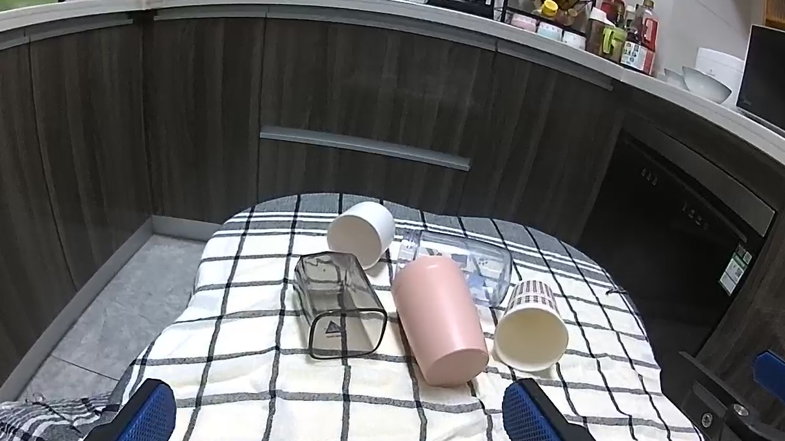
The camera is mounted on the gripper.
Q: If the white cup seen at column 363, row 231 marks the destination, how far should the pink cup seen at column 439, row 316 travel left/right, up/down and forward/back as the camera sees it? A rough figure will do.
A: 58 mm to the left, then 82 mm up, then 109 mm forward
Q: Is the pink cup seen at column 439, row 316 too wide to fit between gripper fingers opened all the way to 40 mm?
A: yes
